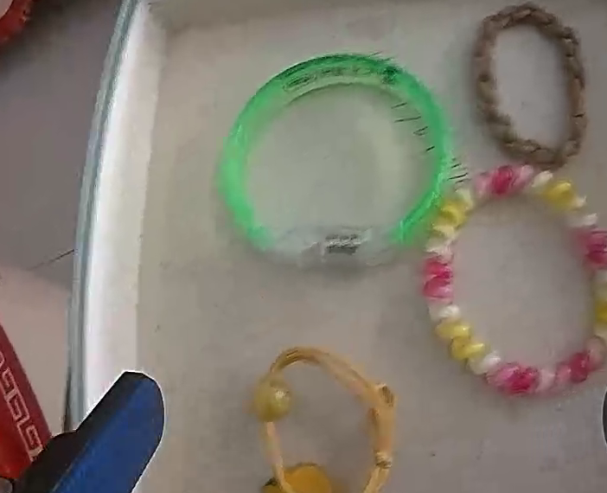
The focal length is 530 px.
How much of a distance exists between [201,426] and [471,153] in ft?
0.434

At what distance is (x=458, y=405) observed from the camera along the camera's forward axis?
0.511 feet

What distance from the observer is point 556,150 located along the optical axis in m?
0.160

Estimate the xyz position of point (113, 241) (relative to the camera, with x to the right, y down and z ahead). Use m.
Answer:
(-0.069, -0.001, 0.185)

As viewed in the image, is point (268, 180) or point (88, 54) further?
point (88, 54)

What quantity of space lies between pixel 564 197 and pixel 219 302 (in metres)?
0.121

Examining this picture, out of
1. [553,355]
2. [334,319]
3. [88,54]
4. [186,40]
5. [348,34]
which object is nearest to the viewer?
[553,355]

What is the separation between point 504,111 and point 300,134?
73 mm

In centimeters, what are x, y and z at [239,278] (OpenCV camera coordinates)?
(-2.2, 1.1, 18.5)

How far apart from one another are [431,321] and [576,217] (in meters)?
0.057

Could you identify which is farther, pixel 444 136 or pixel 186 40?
pixel 186 40

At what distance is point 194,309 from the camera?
18.7 centimetres

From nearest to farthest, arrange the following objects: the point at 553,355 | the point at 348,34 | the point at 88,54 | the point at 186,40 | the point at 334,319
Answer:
the point at 553,355 → the point at 334,319 → the point at 348,34 → the point at 186,40 → the point at 88,54

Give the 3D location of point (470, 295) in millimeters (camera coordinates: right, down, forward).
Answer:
(52, 16, 161)

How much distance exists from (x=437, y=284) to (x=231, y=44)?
127 millimetres

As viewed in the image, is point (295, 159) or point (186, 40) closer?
point (295, 159)

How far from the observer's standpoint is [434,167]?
16.4 cm

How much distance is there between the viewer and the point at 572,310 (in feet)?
0.496

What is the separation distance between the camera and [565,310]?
152 mm

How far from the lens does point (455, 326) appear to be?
15.7 centimetres

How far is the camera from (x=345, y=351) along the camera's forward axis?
16.9cm

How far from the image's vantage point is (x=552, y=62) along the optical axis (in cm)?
17.0

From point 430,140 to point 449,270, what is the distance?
0.144 feet
